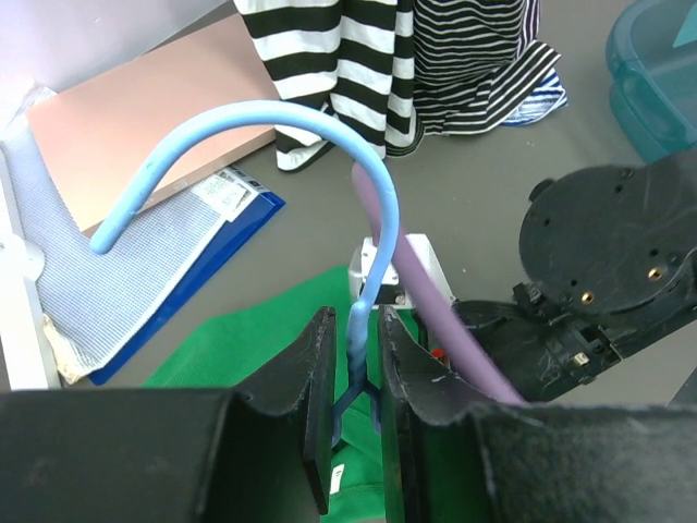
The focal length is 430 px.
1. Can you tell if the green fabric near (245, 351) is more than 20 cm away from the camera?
Yes.
